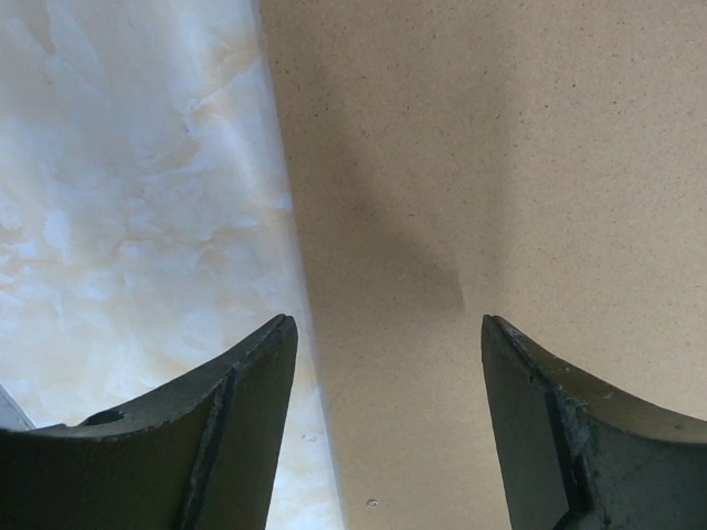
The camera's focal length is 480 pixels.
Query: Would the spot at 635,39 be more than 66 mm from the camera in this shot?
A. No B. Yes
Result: B
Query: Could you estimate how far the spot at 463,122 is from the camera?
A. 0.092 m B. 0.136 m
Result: B
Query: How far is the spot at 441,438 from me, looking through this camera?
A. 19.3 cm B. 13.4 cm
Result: A
